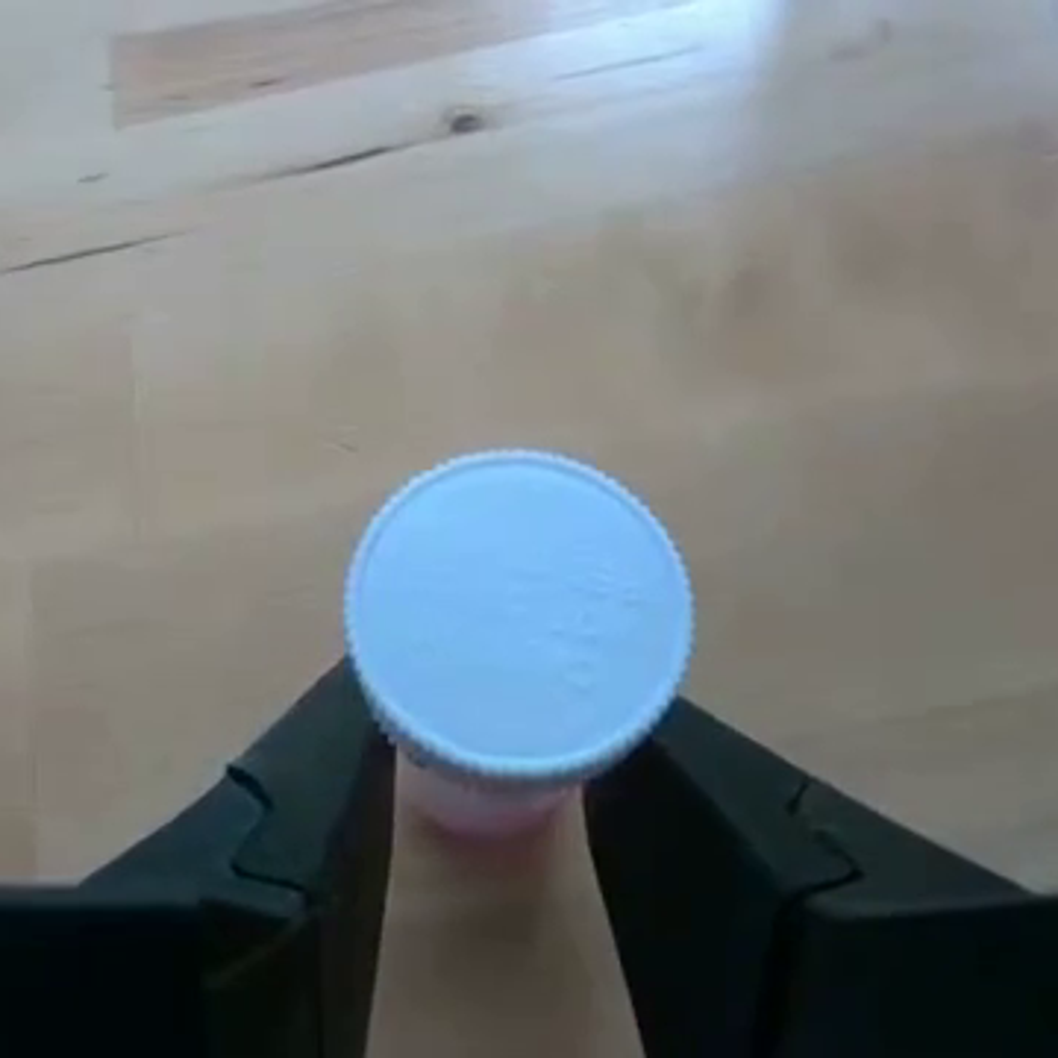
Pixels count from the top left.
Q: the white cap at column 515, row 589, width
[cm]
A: 2.6 cm
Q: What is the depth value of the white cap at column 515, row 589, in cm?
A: 7.2 cm
